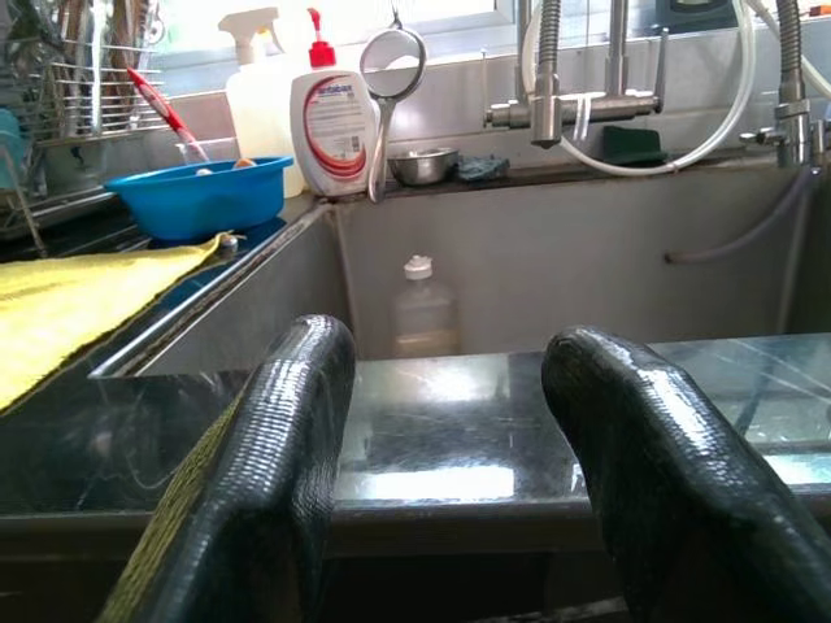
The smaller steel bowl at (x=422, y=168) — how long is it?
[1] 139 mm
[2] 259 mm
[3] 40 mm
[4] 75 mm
[4] 75 mm
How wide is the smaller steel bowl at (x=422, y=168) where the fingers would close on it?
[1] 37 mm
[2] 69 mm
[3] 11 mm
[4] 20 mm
[1] 37 mm
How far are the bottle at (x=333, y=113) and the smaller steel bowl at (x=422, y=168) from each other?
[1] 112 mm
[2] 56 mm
[1] 112 mm
